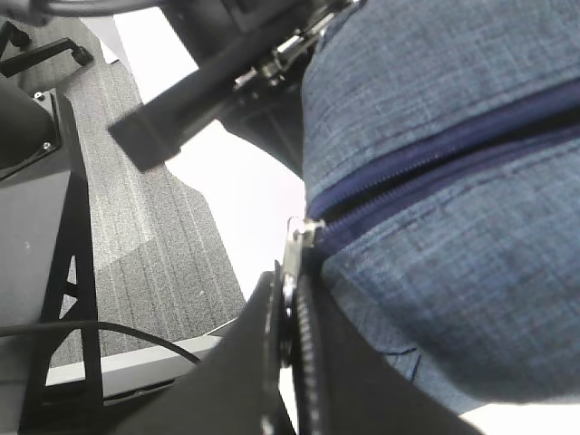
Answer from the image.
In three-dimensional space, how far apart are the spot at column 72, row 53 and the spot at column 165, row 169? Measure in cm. About 67 centimeters, straight-line.
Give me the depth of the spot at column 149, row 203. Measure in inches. I'd say 52 inches.
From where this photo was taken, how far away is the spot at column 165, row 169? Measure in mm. Roughly 1340 millimeters from the viewpoint.
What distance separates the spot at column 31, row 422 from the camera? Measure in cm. 41 centimeters or so.
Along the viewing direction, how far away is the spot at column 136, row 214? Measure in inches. It's 51 inches away.
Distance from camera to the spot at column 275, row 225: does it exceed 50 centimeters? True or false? false
